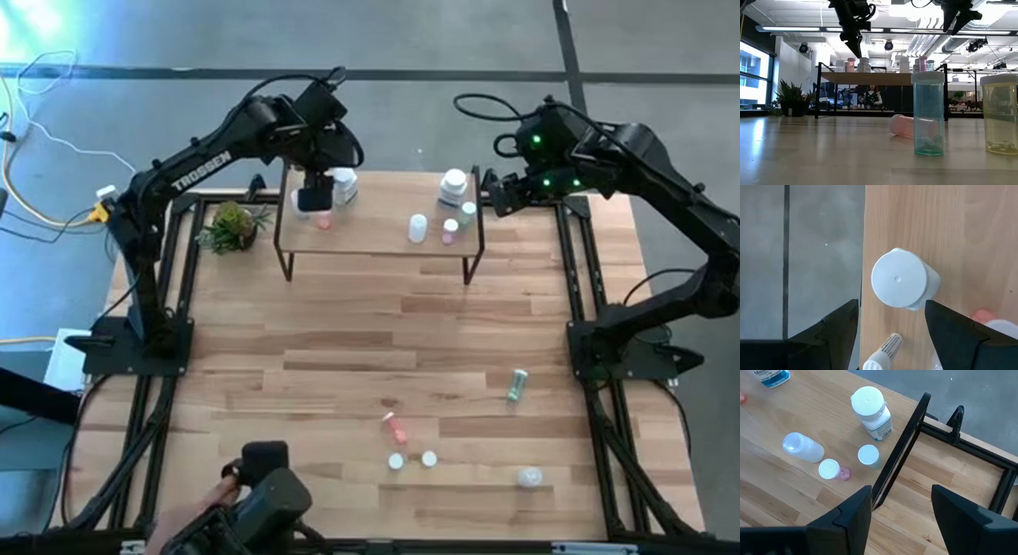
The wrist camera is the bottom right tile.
Q1. Would you need to slide right to line up with the white jar at 870,412?
[A] No [B] Yes
A1. [A]

Q2. In the end effector's frame, what's the up/down move from the current aim to the white jar at 870,412?
[A] up: 0.043 metres [B] down: 0.043 metres
A2. [A]

Q3. Need depth of the white jar at 870,412 from the camera.
[A] 0.387 metres [B] 1.477 metres [C] 0.756 metres [D] 0.198 metres
A3. [D]

